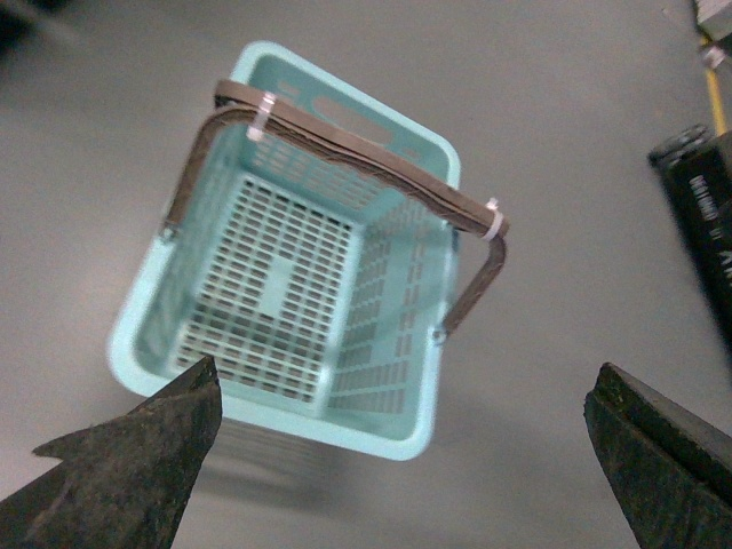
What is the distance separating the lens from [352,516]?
55.6 centimetres

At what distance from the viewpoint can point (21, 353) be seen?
0.444 meters

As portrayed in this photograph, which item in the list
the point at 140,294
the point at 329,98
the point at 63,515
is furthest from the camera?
the point at 329,98

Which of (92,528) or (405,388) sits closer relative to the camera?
(92,528)

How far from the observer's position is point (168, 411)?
0.081 m

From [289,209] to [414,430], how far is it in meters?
0.353

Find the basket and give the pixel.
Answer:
(426,413)

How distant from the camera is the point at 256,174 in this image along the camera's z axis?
0.618 meters

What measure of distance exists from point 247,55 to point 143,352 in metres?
0.300

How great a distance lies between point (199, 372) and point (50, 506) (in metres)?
0.037

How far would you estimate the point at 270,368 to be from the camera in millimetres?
562

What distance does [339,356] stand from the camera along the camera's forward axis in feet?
1.973

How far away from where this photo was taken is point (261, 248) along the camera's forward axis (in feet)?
1.989

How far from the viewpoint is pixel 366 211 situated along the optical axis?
66.3 cm

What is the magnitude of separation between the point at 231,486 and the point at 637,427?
1.656 ft

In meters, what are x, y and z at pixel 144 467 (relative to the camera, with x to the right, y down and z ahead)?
(-0.037, 0.031, 0.075)

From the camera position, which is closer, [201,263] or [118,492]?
[118,492]

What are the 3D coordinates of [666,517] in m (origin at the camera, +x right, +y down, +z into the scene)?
(0.052, 0.041, 0.078)
